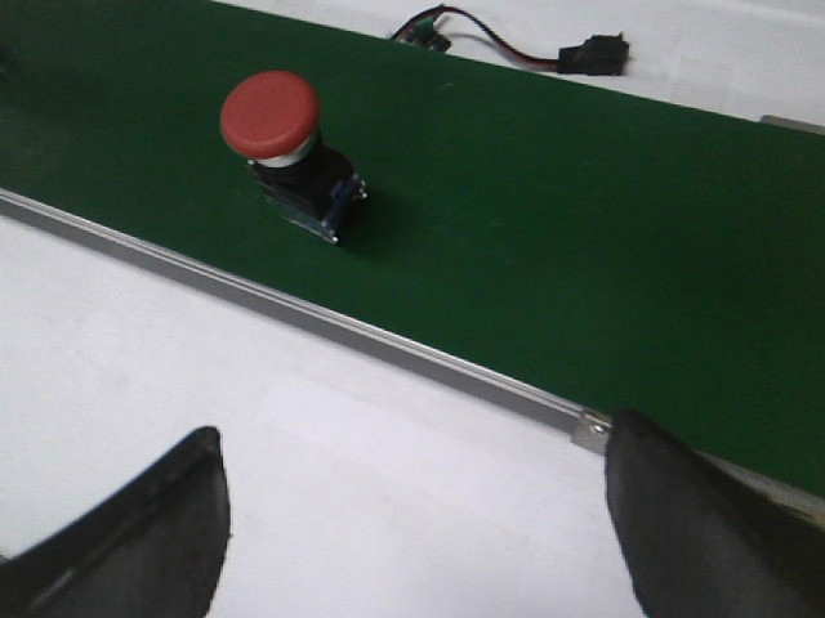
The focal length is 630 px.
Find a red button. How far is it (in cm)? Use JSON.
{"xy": [271, 112], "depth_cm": 23.7}
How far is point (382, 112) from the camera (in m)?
0.317
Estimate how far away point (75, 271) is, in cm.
39.7
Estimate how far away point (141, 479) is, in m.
0.093
